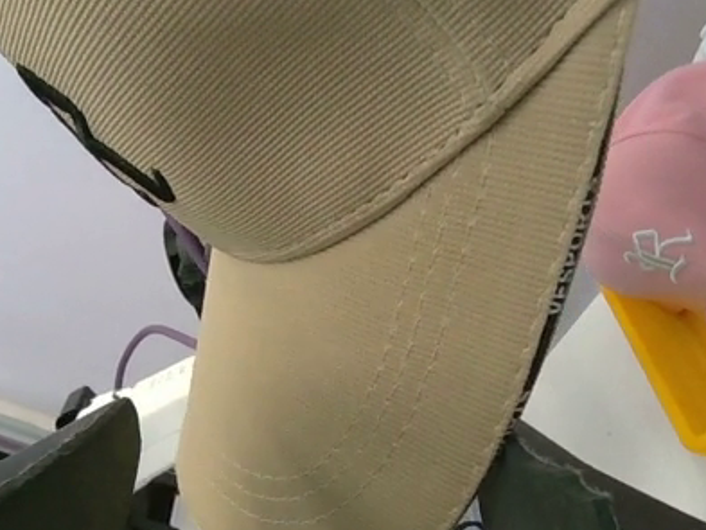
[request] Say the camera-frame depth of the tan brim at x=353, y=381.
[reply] 13.0 cm
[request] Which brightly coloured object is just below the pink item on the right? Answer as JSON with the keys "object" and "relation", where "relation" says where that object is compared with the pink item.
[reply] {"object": "yellow-orange plastic-looking object", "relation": "under"}
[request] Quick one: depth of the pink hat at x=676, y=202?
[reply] 47.9 cm
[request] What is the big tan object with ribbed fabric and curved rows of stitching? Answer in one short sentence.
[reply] It is a baseball cap.
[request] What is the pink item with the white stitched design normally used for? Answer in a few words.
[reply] Wearing on the head
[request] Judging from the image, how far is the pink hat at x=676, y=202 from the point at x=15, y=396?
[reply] 76.4 cm
